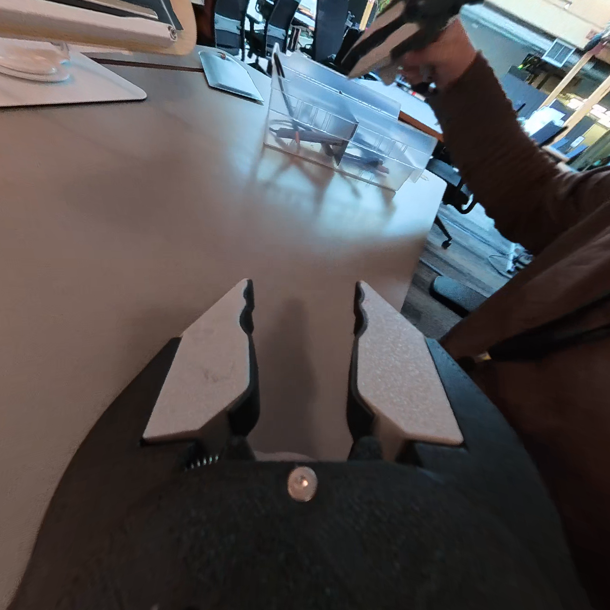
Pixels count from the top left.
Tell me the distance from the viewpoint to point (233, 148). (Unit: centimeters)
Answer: 38.0cm
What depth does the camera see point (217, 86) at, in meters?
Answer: 0.514m
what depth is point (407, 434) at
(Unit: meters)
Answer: 0.062m
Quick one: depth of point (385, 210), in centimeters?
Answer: 43.0cm
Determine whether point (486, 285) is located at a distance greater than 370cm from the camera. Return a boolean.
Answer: False
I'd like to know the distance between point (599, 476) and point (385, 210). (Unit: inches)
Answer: 15.0in
